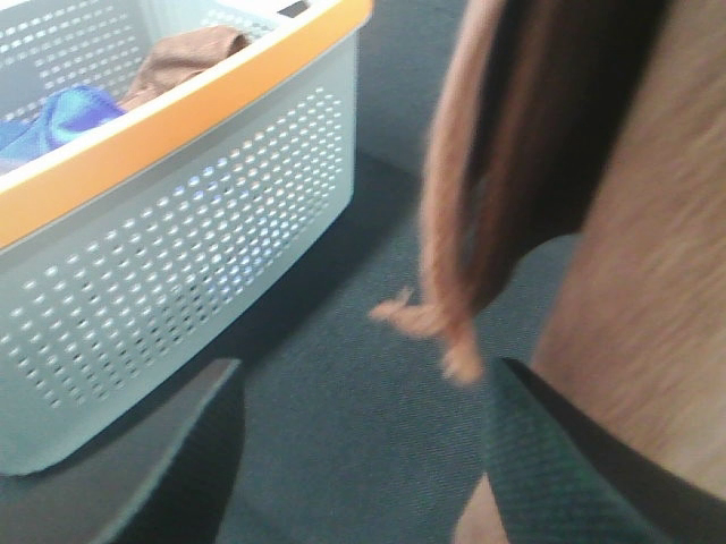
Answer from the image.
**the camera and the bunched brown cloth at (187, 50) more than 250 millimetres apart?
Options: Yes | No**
Yes

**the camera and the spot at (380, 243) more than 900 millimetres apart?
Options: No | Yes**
No

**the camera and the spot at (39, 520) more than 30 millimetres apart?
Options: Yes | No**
Yes

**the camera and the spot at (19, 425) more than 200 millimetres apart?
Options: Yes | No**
Yes

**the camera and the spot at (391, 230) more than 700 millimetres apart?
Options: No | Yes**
No

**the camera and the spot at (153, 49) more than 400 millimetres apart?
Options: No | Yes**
Yes

